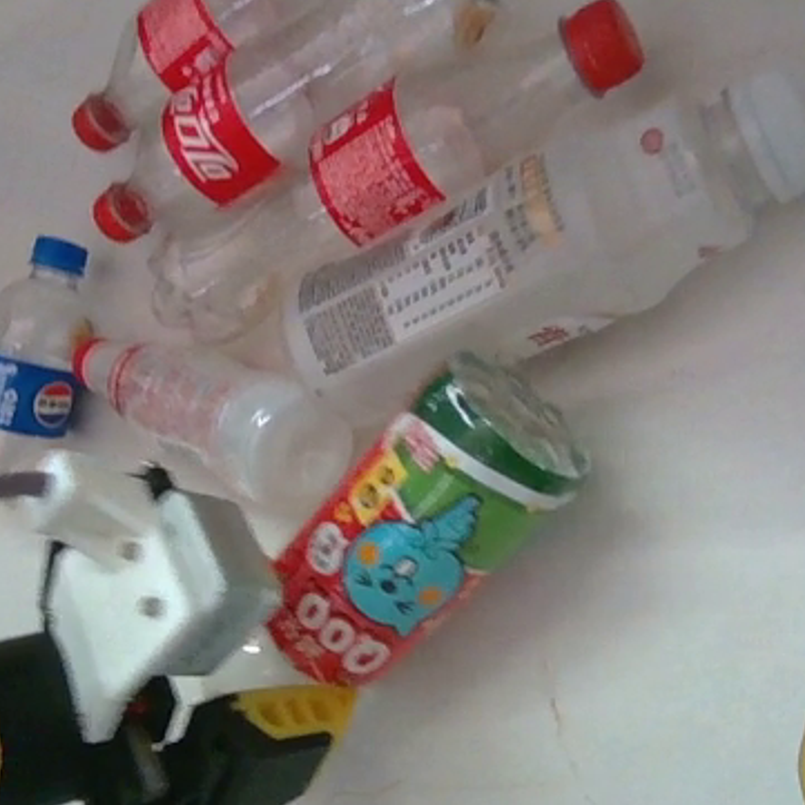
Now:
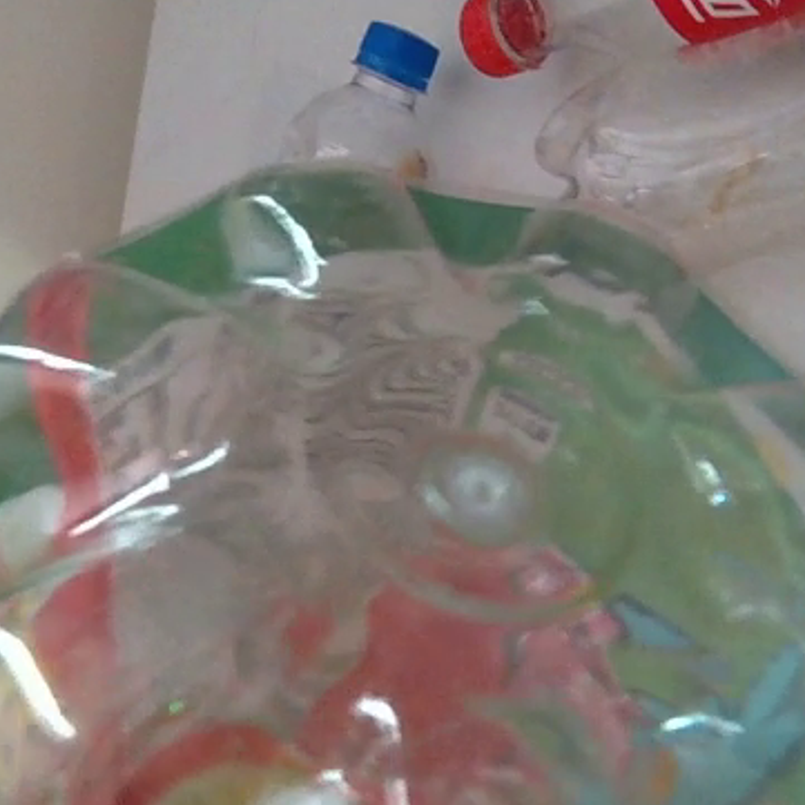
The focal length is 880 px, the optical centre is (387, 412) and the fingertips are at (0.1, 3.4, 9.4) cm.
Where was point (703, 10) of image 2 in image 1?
[205, 174]
